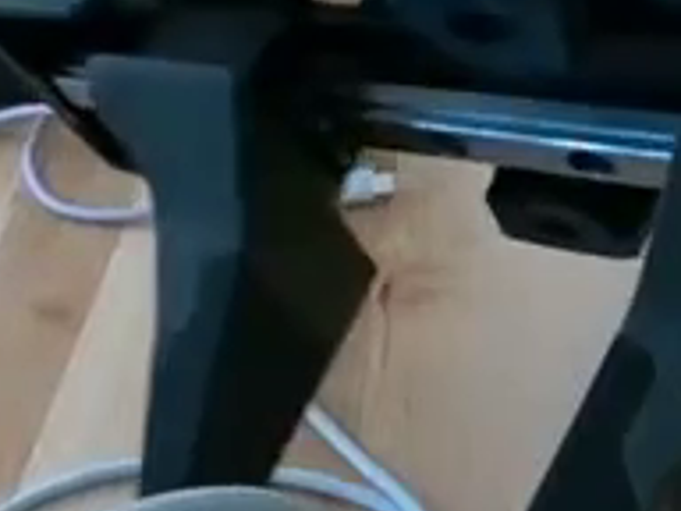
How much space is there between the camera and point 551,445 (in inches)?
11.79

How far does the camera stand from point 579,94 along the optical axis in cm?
16.5

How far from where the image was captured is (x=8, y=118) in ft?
1.497

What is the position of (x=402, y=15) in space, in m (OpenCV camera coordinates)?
(0.007, -0.032, 0.165)

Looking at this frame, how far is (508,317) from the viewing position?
0.339m

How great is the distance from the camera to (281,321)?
0.175 metres

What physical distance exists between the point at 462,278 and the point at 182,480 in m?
0.208

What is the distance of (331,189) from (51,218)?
23.5cm

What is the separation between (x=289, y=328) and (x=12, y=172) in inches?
11.10

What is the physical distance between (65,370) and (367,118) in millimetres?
184

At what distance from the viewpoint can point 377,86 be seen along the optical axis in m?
0.177

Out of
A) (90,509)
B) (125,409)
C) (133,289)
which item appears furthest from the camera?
(133,289)

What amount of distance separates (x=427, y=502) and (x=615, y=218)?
126mm

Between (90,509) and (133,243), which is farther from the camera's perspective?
(133,243)

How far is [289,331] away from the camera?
0.581ft

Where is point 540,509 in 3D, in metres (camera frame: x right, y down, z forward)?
(0.022, 0.029, 0.137)

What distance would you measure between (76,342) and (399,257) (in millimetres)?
101

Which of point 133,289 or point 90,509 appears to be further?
point 133,289

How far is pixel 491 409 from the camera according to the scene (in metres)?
0.310

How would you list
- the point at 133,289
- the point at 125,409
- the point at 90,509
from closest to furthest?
the point at 90,509 → the point at 125,409 → the point at 133,289

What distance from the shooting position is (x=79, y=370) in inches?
13.16

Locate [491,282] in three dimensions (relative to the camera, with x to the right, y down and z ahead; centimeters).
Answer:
(4.1, 0.8, 35.2)
